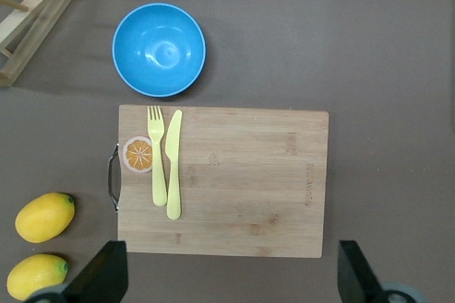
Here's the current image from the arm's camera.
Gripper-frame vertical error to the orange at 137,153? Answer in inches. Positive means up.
-1.4

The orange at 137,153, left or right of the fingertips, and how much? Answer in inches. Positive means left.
7.0

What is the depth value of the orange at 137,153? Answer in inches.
22.1

